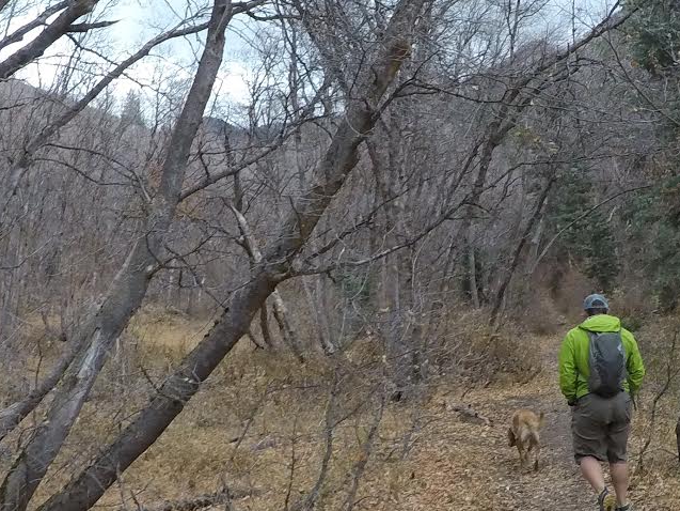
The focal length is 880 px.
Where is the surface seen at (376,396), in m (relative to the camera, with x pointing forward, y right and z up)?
(9.78, 0.40, -1.56)

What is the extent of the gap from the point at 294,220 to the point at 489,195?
691 inches

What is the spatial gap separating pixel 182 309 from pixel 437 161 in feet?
60.3

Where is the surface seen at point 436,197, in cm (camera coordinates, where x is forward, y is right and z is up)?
(1601, 175, 106)

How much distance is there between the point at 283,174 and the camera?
16489mm

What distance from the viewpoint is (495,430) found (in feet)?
40.3

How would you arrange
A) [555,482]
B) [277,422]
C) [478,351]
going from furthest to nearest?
[478,351] → [277,422] → [555,482]

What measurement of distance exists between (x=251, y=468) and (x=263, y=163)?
15.3 ft

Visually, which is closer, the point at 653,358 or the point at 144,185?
the point at 144,185

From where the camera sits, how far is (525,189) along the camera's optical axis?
2653 cm

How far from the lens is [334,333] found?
14.8 m

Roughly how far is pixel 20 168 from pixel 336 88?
3.40 m

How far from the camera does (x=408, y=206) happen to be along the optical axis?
49.3ft

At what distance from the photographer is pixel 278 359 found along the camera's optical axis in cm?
1828

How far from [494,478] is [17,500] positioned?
4.79 meters

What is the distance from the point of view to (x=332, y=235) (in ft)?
52.2

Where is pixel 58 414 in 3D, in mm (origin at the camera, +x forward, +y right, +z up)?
(7551, -2377, -1341)

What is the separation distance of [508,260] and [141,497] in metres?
15.4

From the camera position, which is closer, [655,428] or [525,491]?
[525,491]

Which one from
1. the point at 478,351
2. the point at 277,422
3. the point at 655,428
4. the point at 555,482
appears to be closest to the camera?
the point at 555,482

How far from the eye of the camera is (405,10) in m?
7.26

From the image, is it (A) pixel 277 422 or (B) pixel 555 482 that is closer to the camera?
(B) pixel 555 482

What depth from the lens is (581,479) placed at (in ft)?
29.5
